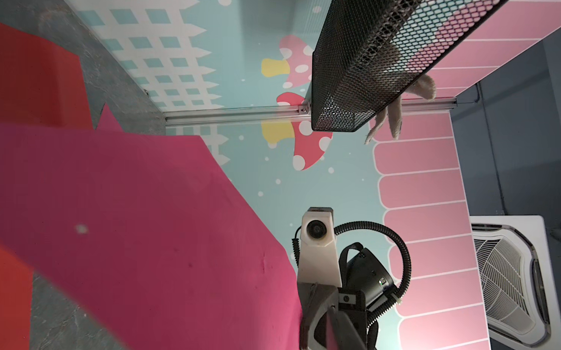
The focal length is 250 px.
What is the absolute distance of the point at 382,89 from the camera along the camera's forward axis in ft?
1.066

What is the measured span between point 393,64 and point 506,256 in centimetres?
227.5

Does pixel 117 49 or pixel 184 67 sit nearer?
pixel 117 49

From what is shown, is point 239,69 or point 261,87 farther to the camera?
point 261,87

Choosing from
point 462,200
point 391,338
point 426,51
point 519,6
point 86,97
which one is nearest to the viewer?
point 426,51

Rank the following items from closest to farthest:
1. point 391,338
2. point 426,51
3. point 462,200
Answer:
point 426,51 < point 391,338 < point 462,200

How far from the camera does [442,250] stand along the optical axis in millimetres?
800

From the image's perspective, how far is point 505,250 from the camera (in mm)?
1818

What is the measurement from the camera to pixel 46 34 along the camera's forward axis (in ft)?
0.950

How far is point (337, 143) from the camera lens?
32.46 inches

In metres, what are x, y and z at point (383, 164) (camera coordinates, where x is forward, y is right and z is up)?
(0.829, 0.338, 0.031)

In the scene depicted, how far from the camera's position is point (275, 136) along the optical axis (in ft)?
2.642

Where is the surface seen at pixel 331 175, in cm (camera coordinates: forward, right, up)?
(80.5, 16.4, -0.1)

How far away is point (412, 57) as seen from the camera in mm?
260

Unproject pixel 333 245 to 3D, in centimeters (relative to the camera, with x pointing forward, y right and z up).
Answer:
(27.5, 5.9, -7.3)

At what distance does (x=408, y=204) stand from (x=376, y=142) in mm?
216

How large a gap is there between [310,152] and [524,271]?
1924mm

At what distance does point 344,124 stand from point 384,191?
1.484ft

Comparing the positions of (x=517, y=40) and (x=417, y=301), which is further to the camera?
(x=417, y=301)

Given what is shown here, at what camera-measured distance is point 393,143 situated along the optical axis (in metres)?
0.845

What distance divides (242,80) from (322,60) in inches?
10.89

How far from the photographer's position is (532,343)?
1.607 meters

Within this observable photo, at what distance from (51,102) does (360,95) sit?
362 mm
